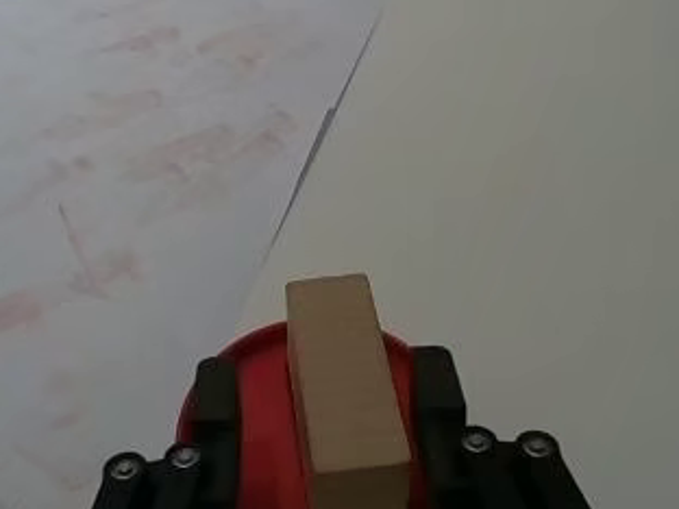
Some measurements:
**Between the point at (664, 114) and the bench near (588, 359), which is at greater depth?**
Probably the point at (664, 114).

**Which of the point at (79, 309) and the point at (342, 33) is at the greater distance from the camera?**
Looks like the point at (342, 33).

**In this picture, how far from the camera is the point at (207, 149)?**
The depth is 0.292m.

**What's the depth to the point at (542, 481)?**
That's 0.145m.

**Could you estimate how far the point at (564, 383) is from the camera?**
Roughly 0.236m.

